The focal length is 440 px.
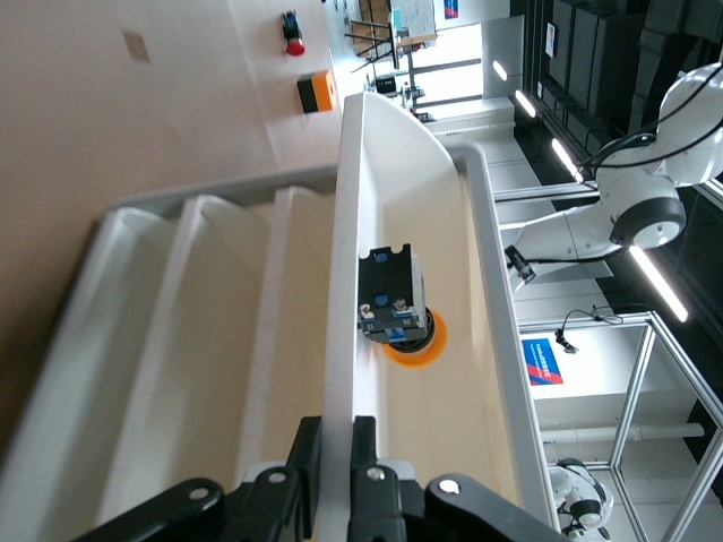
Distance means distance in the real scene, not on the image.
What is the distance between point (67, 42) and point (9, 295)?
7.64 inches

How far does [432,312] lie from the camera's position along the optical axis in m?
0.248

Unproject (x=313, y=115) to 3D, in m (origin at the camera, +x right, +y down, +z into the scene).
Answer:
(-0.112, -0.366, 1.038)

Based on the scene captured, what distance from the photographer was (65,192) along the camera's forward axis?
30.5cm

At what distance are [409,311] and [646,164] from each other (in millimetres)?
589

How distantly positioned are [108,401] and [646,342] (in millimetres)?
2077

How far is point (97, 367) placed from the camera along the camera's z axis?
11.08 inches

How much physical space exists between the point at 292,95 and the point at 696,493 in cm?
189.5

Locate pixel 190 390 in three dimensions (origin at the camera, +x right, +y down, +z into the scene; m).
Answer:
(-0.106, 0.074, 0.270)

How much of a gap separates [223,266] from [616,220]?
54.9 centimetres

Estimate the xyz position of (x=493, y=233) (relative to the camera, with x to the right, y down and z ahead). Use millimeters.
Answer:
(78, -22, 258)

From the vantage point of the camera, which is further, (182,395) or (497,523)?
(182,395)

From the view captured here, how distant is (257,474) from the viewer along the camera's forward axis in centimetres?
11.9

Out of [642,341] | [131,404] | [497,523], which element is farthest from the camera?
[642,341]

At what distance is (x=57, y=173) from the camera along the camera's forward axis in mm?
300

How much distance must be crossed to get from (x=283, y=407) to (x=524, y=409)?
0.405 ft

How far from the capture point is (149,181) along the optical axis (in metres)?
0.401

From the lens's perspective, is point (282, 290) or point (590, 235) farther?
point (590, 235)

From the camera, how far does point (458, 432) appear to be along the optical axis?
0.841 ft

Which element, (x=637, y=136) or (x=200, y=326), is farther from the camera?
(x=637, y=136)

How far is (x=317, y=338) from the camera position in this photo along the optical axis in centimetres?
27.4

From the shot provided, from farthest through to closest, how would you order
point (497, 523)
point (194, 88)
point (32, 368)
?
1. point (194, 88)
2. point (32, 368)
3. point (497, 523)

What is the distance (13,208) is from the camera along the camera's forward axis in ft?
0.872
